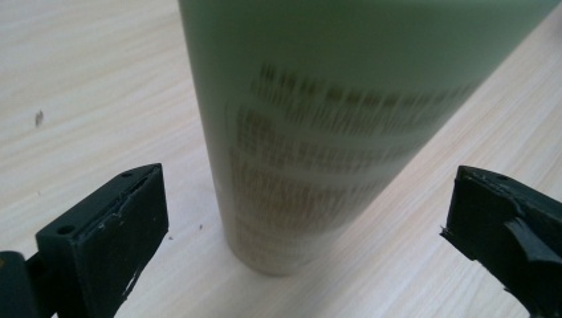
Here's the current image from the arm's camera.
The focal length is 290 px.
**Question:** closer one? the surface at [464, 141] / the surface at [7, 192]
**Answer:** The surface at [7, 192].

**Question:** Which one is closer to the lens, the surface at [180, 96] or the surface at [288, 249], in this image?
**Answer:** The surface at [288, 249].

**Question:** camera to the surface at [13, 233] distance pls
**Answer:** 0.184 m.

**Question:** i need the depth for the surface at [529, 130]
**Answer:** 0.278 m.

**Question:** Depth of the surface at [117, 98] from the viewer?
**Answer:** 0.250 m.

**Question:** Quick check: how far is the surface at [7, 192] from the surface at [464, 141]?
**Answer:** 0.366 m.

